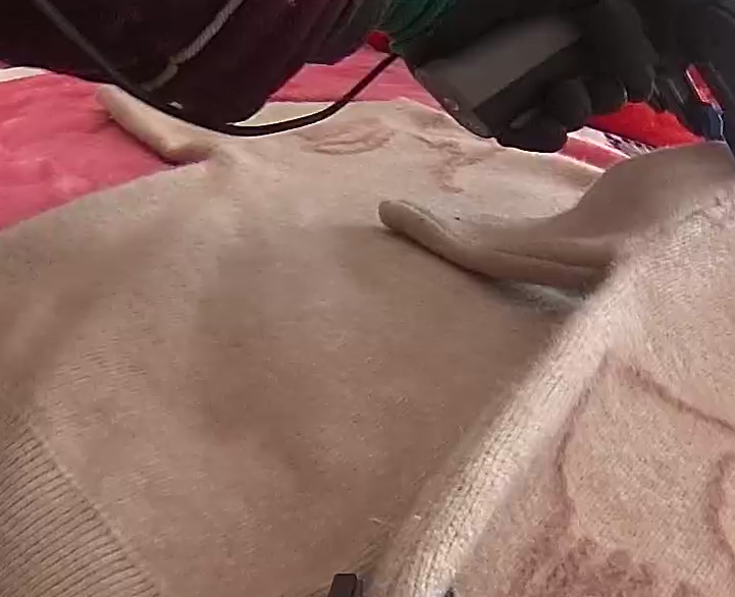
In this photo, of point (447, 48) and point (327, 381), the one closer to the camera is point (327, 381).
The distance from the camera to point (28, 211) minus the distance to point (142, 408) comes out to 11.0cm.
The range from the camera to point (259, 395) is 24.8cm.
Looking through the camera, point (632, 88) is about 32.2cm away.
The distance from the camera to point (427, 261) is 34.6cm.
Going straight from point (427, 261) to point (447, 48) covers 9.7cm.
